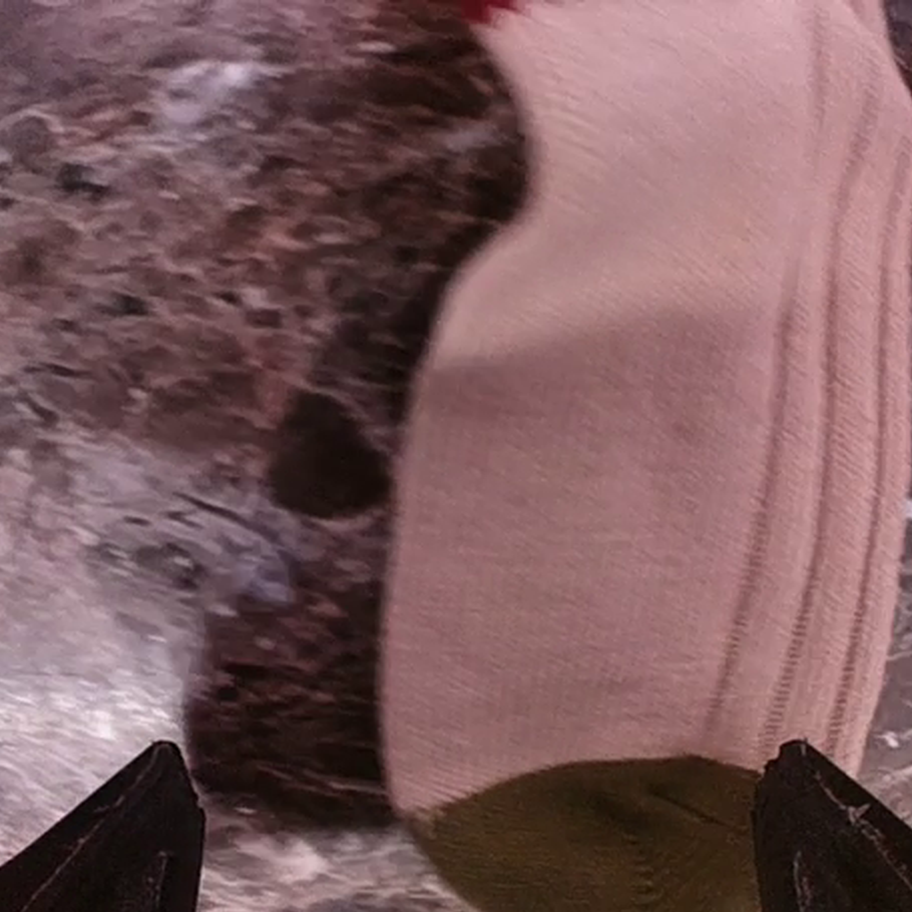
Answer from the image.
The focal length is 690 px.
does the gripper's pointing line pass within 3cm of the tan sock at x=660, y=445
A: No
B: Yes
A
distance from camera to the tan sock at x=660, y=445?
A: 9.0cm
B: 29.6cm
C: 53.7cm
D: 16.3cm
A
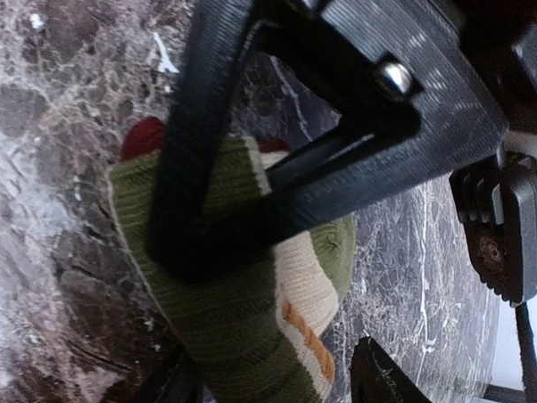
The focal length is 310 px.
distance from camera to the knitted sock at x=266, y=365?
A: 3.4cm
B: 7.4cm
B
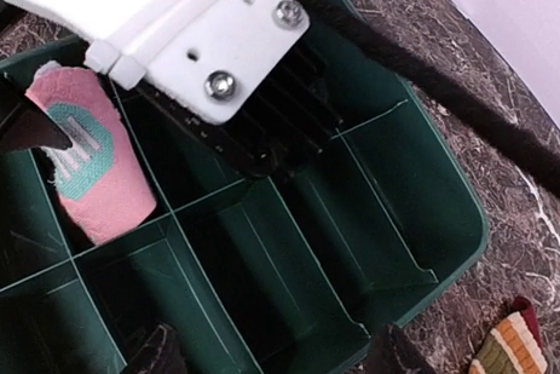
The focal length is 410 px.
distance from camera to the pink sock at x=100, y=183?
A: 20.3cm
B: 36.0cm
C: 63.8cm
A
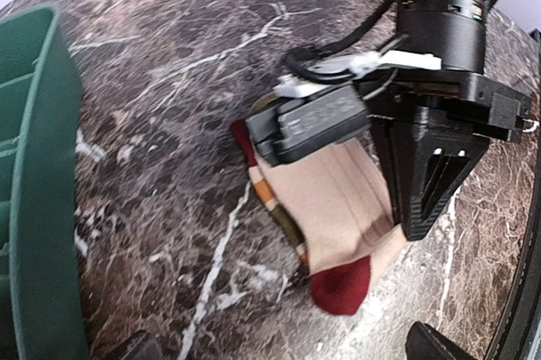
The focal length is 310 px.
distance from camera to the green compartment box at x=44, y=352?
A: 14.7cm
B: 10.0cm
B
